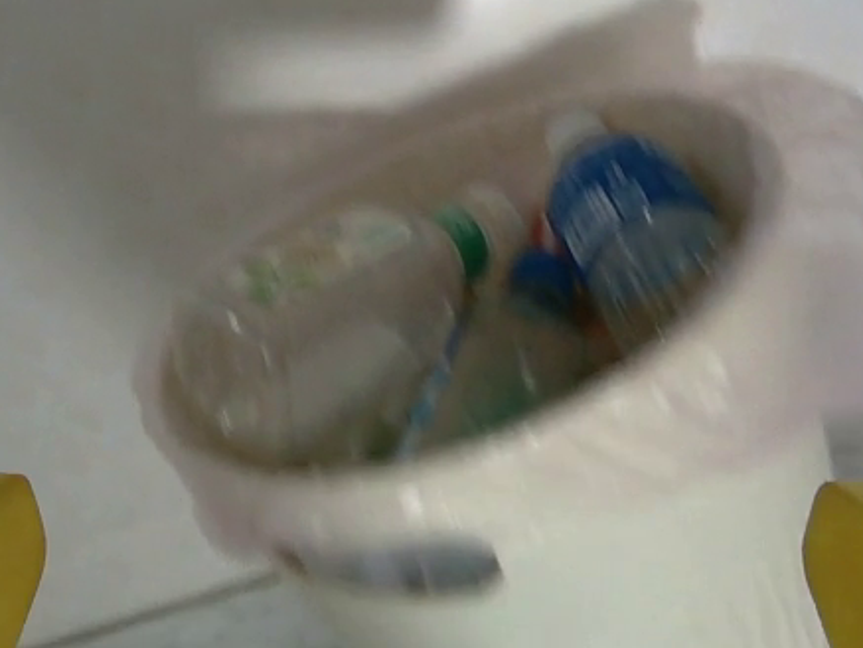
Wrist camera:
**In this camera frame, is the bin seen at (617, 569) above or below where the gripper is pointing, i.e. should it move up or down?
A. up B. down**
B. down

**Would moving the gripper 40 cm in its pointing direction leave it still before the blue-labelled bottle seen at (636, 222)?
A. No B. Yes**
A. No

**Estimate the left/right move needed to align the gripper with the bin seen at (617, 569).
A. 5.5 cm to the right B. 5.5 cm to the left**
A. 5.5 cm to the right

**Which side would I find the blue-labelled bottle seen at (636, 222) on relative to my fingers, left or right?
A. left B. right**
B. right

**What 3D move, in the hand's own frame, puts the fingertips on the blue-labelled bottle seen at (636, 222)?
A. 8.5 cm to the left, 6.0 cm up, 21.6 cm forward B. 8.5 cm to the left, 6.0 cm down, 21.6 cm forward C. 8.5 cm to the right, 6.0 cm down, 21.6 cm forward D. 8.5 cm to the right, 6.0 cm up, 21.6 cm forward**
C. 8.5 cm to the right, 6.0 cm down, 21.6 cm forward

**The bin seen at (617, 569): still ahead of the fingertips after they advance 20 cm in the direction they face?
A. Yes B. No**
B. No

